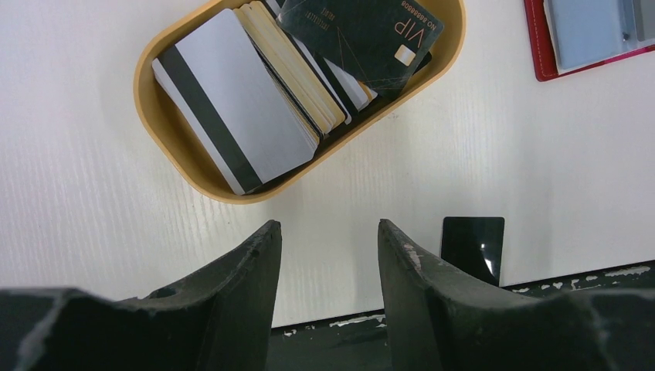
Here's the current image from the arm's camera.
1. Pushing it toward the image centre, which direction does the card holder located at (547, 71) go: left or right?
left
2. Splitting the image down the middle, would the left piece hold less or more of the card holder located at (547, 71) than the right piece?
less
